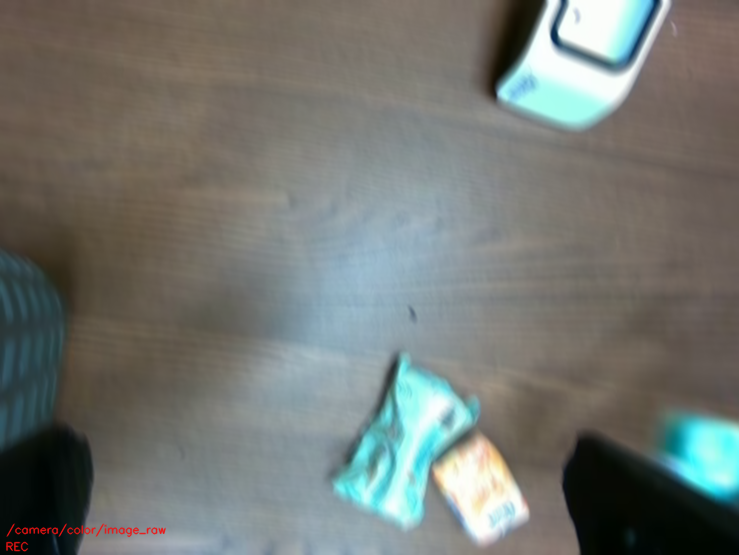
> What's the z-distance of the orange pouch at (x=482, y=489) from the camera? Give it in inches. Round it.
16in from the camera.
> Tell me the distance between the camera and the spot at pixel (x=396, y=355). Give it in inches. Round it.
It's 17in away.
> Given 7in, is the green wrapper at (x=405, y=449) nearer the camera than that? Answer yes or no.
no
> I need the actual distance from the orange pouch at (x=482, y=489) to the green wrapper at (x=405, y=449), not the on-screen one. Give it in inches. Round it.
~3in
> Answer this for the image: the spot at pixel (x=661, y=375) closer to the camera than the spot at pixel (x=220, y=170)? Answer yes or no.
no
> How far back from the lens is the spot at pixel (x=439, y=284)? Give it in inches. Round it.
Depth: 17in.
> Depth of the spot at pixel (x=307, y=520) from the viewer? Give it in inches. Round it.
Maybe 16in.
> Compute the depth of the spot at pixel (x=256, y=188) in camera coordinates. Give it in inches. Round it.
The depth is 16in.
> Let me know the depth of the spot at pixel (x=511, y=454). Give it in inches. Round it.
I'd estimate 18in.
